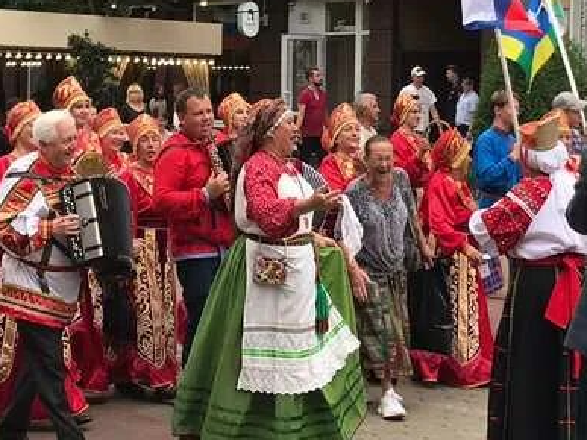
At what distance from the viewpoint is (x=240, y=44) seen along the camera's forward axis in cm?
3089

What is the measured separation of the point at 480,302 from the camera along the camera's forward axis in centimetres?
1034

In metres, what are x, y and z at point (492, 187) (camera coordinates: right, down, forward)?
(1.84, -0.30, 13.74)

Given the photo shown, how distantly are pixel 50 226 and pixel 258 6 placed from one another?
22.8m

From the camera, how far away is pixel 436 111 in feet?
81.2

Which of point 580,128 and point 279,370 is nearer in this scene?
point 279,370

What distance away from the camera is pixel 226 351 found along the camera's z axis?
758 centimetres

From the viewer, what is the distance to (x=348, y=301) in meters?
7.93

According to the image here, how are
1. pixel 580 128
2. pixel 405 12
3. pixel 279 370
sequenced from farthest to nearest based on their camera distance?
pixel 405 12 > pixel 580 128 > pixel 279 370

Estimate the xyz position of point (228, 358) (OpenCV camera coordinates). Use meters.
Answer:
(-0.33, 0.70, 7.57)

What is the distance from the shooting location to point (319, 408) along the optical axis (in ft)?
25.0

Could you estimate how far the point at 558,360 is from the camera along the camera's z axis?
6980 mm

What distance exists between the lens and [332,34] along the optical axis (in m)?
28.9

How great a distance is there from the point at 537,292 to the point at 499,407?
589mm

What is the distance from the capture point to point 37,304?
25.0ft

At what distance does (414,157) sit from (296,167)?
8.78 feet

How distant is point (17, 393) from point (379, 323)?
2355 millimetres

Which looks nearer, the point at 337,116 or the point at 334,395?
the point at 334,395

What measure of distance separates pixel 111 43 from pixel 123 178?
18534 mm

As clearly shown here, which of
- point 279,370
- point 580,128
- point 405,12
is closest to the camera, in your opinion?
point 279,370

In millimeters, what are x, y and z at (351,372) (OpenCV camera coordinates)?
(302, 799, 7803)

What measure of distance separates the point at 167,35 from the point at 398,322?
20064 mm

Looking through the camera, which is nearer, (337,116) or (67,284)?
(67,284)
